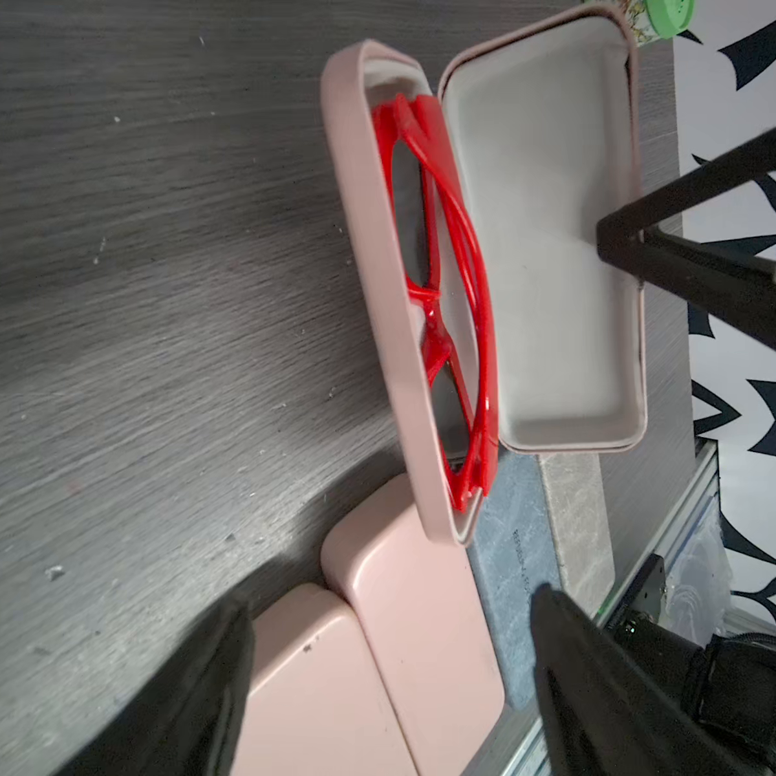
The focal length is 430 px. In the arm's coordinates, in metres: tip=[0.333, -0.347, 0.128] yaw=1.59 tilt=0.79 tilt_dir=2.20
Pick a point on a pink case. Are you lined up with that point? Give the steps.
Pink case: pixel (403, 577)
Spot straight below the gripper: (219, 496)
Offset right in the picture ≈ 0.073 m
Offset up in the picture ≈ -0.044 m
Picture right, in the arm's axes = (cos(yaw), sin(yaw)) = (cos(1.59), sin(1.59)) = (-0.019, 1.000)
Picture up, in the arm's axes = (-sin(yaw), cos(yaw)) = (-1.000, -0.019)
Move = offset right · picture right + offset up · picture up = 0.073 · (-0.019, 1.000) + (-0.044) · (-1.000, -0.019) = (0.043, 0.074) m
Target = tip + move = (0.333, -0.347) + (0.043, 0.074) = (0.376, -0.273) m
Length of the move = √(0.043² + 0.074²) = 0.086 m
Lined up (within 0.02 m)? 0.086 ≥ 0.02, so no
